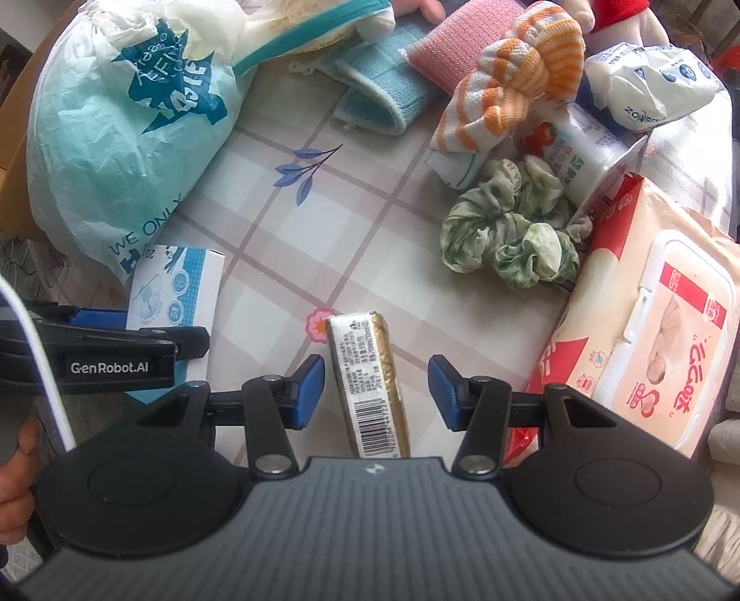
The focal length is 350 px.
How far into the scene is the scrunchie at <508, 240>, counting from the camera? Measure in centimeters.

Approximately 17.9 centimeters.

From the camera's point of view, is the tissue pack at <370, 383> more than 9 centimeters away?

Yes.

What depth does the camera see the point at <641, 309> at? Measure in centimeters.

Around 13.8 centimeters.

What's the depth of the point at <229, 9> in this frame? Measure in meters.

The point at <229, 9> sits about 0.175 meters away.

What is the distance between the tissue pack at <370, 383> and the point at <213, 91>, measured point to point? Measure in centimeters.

That's roughly 21.0 centimeters.

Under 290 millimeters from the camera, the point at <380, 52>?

Yes.

